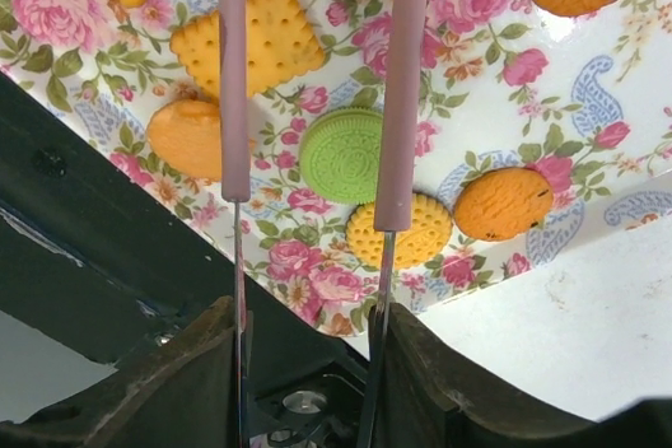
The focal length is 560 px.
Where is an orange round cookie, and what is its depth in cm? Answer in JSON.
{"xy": [504, 201], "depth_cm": 24.1}
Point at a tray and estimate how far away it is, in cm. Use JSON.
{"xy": [602, 98], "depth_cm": 21.4}
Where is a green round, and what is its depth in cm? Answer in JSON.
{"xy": [344, 136], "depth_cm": 21.5}
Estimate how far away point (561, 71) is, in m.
0.205
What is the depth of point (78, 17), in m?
0.191
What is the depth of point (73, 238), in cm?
27.2
